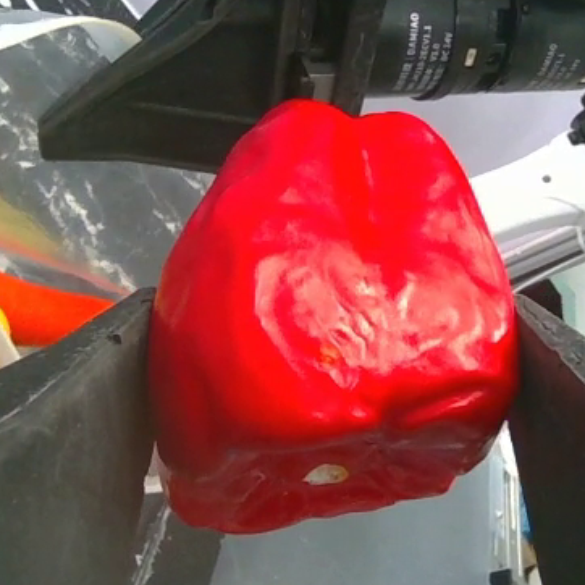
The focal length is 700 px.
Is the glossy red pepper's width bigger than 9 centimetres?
No
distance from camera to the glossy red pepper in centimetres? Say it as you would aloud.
Eleven centimetres
